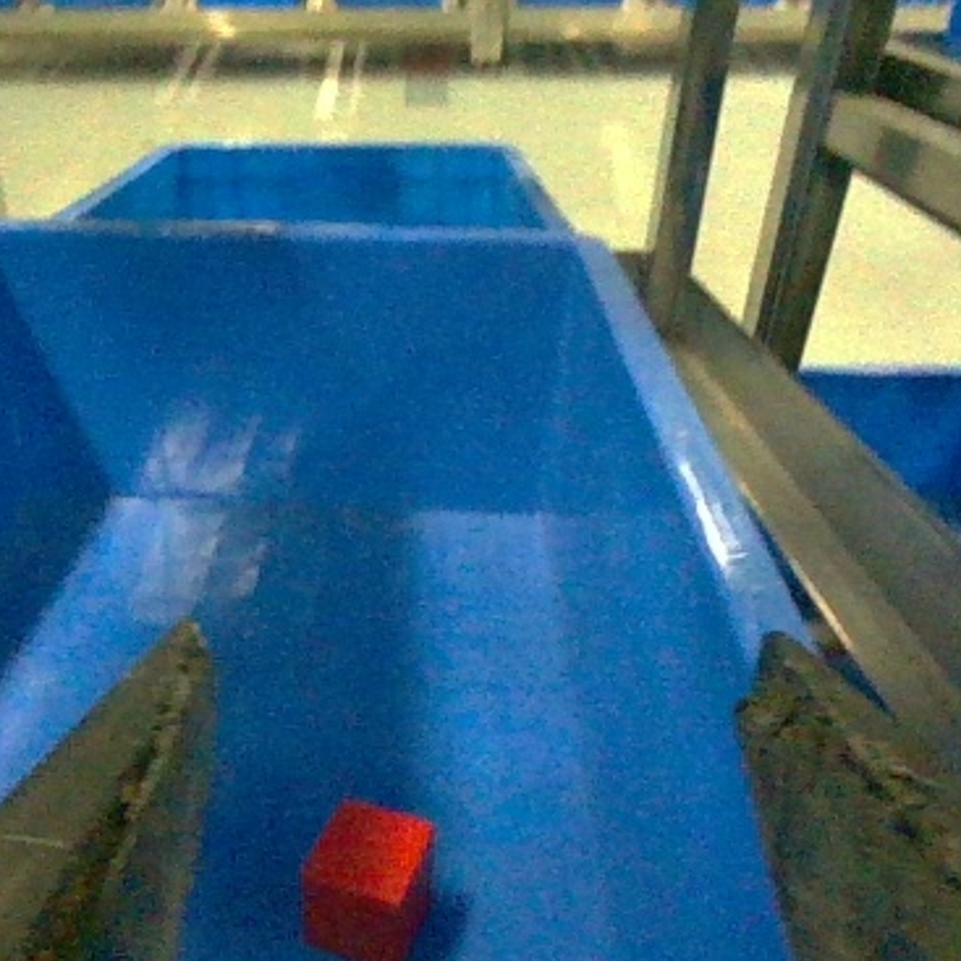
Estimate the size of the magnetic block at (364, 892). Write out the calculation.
True size ≈ 5.0 cm
Opposite edges: (343, 956), (392, 810)
Size in pixels = √((392 - 343)² + (956 - 810)²) = 154 px
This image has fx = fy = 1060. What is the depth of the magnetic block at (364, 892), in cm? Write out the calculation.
Depth = focal length · true size / size in pixels = 1060 · 5.0 / 154 = 34.4 cm
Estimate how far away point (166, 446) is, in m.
0.623
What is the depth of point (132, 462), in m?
0.628
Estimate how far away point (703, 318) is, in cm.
92.8
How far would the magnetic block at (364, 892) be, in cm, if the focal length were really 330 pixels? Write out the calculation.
Depth = focal length · true size / size in pixels = 330 · 5.0 / 154 = 10.7 cm
